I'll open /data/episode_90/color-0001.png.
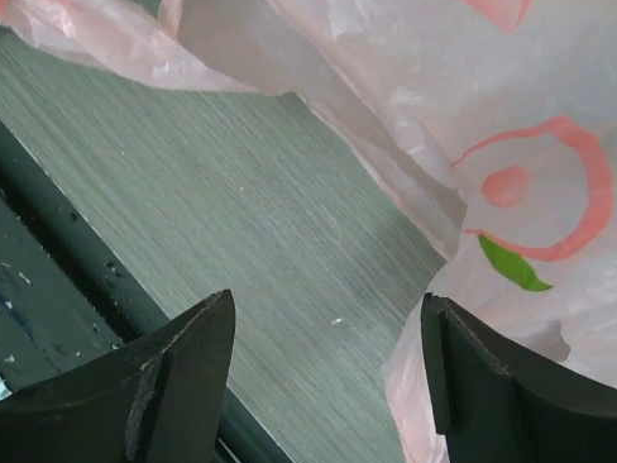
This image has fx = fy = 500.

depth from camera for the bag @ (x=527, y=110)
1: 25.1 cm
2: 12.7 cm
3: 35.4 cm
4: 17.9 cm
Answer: 4
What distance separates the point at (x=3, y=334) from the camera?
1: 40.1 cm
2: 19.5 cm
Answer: 1
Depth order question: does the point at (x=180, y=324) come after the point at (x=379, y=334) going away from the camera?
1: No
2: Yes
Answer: 1
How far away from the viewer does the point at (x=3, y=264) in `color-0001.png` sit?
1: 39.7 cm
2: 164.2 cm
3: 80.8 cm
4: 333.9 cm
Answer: 1
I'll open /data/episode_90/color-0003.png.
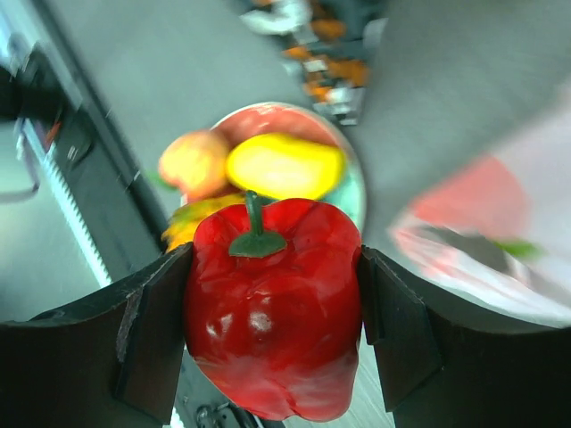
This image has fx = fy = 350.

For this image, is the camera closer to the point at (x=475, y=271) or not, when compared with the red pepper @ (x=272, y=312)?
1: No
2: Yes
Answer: 1
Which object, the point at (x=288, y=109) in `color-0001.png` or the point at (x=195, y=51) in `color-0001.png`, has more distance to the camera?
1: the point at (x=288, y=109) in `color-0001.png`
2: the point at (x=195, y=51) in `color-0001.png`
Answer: 1
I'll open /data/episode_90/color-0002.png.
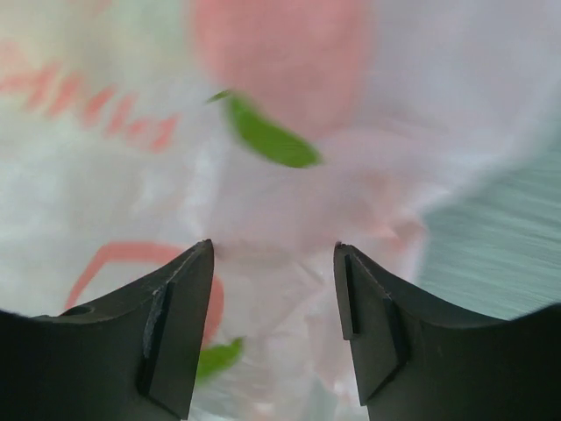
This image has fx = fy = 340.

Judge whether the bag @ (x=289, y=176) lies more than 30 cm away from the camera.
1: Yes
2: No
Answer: 2
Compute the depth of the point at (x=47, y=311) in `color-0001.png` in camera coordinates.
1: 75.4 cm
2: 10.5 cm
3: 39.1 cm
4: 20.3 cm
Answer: 3
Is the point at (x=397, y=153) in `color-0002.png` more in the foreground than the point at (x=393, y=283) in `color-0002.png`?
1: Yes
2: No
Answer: 2
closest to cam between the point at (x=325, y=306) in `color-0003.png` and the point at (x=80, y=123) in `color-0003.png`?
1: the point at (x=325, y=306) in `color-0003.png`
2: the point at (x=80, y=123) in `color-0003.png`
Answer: 1
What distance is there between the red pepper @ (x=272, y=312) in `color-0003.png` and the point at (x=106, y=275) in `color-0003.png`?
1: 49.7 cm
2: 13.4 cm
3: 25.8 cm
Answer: 1
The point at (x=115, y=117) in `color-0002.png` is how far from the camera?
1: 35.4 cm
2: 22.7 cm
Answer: 2
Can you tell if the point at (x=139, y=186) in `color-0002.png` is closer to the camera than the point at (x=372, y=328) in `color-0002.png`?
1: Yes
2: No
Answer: 2
